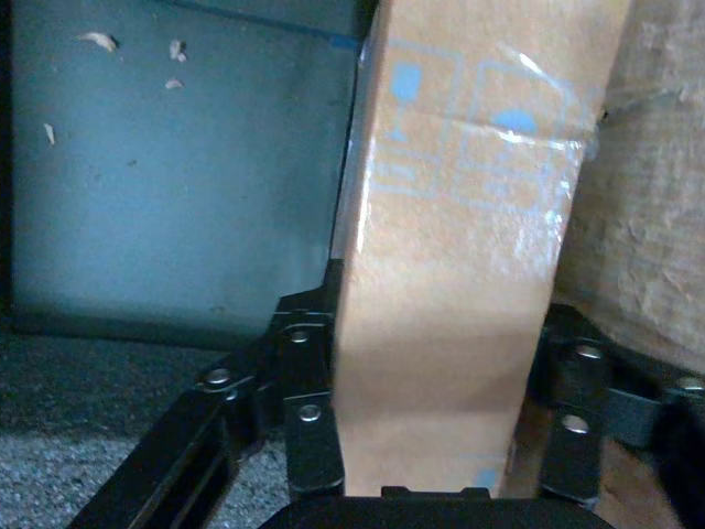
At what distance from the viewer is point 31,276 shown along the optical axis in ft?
0.87

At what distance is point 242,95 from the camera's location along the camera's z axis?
253 millimetres

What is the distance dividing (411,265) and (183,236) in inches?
7.54

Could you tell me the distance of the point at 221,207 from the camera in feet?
0.88

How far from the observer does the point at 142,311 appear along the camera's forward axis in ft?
0.91

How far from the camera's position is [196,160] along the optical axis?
260 mm

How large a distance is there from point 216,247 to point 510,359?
0.647 feet

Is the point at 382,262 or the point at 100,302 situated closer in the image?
the point at 382,262

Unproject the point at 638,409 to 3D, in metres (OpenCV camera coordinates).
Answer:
(0.063, 0.032, 0.102)

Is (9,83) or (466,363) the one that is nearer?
(466,363)

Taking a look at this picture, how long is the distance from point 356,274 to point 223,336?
19.7 cm

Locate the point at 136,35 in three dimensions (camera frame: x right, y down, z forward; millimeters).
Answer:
(-104, -111, 239)

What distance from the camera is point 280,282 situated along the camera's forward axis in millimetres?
285

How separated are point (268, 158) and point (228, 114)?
29mm

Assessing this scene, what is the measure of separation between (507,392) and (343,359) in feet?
0.14

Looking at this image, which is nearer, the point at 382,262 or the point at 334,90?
the point at 382,262

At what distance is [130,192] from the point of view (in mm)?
260

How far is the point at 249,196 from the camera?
269 millimetres

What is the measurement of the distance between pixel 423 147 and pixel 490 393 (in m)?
0.06

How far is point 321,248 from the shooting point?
0.929 feet

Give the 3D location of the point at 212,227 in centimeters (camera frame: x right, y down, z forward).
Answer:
(-7.7, -2.0, 27.1)
